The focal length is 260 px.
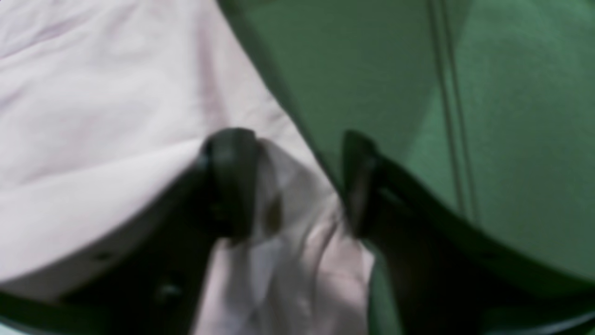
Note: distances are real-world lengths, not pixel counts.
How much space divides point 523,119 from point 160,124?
6.88 inches

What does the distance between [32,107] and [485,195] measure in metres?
0.210

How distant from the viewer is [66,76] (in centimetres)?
11.7

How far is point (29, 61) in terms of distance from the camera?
11.6cm

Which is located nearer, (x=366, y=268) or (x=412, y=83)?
(x=366, y=268)

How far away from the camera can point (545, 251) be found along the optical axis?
0.370ft

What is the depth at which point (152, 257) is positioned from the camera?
6.2 cm

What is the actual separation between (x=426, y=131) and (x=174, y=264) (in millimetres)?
116

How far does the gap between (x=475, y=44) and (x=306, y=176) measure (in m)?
0.116

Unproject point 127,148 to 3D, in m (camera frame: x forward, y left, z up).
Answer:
(0.114, 0.077, 0.009)

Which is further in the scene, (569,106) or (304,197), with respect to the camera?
(569,106)

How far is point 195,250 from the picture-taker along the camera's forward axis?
7.9 centimetres

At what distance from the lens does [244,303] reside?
0.097m

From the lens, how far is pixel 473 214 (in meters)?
0.114

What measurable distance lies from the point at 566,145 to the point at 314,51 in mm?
131

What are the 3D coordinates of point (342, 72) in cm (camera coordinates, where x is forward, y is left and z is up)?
(12.4, -2.2, 4.7)

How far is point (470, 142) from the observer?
121mm

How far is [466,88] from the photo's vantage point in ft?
0.415

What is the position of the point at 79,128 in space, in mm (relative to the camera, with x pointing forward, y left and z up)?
(114, 98, 18)

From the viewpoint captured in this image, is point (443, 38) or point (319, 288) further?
point (443, 38)

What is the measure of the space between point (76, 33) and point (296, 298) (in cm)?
15.6
